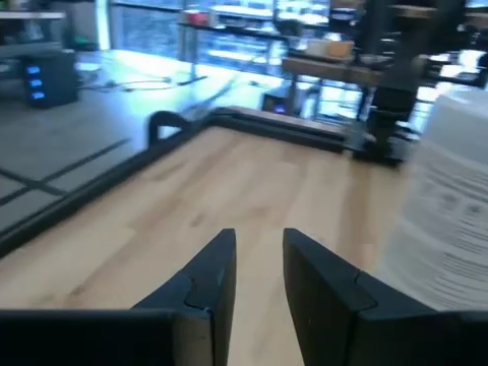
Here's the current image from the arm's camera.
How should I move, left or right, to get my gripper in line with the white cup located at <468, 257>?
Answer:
Right, no doubt.
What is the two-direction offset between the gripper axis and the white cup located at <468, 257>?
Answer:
It's 14.6 cm to the right and 6.4 cm down.
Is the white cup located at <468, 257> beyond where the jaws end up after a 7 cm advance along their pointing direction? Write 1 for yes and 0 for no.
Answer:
1
